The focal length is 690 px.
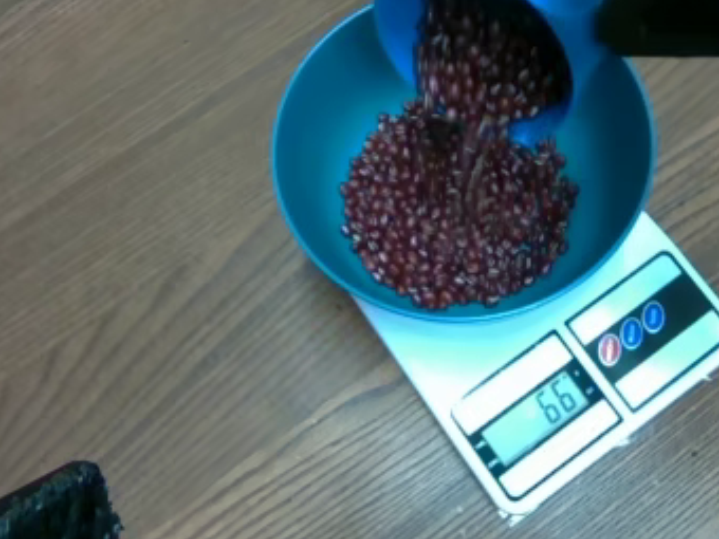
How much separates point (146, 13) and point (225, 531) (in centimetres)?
34.4

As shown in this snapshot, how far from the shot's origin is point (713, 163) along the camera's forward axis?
0.374m

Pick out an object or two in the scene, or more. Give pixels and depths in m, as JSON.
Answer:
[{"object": "scale", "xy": [605, 385], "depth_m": 0.329}, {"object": "beans", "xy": [457, 218], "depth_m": 0.331}]

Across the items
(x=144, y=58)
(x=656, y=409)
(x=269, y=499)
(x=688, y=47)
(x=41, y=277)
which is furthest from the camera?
(x=144, y=58)

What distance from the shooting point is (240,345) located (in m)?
0.392

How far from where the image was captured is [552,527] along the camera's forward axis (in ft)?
1.075

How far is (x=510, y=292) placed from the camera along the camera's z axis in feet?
1.057

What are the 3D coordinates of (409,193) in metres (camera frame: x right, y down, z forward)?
(0.026, -0.038, 0.343)

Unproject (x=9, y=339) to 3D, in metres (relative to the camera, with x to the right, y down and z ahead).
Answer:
(-0.198, 0.040, 0.421)

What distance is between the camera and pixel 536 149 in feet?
1.115

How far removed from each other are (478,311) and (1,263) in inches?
11.59

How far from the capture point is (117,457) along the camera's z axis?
384 millimetres

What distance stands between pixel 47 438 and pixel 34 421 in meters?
0.013

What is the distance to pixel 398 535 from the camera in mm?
341

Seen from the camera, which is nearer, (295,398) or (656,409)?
(656,409)

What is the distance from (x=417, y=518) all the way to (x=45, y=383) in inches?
8.69

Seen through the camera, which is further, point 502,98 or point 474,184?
point 474,184

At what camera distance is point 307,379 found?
37.8cm
